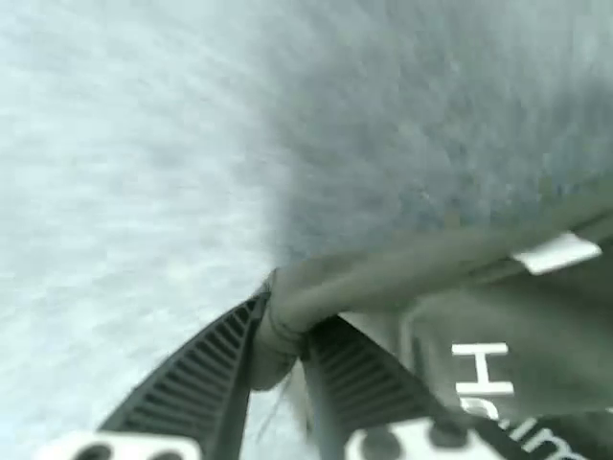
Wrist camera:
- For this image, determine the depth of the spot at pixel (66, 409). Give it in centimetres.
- It's 22.0 centimetres away.
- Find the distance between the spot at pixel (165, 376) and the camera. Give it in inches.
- It's 3.7 inches away.
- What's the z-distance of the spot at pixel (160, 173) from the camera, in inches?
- Roughly 7.1 inches from the viewpoint.
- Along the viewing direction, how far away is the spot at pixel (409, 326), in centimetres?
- Its depth is about 16.3 centimetres.
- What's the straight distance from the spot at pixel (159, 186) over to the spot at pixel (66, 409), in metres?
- It comes to 0.131 metres.
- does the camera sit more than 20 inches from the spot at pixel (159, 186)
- no
